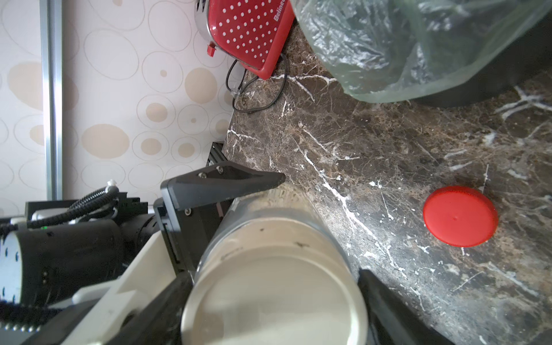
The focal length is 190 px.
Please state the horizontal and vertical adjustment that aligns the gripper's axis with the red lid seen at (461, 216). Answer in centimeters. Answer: 22.4 cm right / 6.2 cm down
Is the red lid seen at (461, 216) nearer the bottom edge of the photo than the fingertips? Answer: no
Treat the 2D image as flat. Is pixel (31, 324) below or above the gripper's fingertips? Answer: below
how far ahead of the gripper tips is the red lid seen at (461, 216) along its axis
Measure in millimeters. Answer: 126 mm
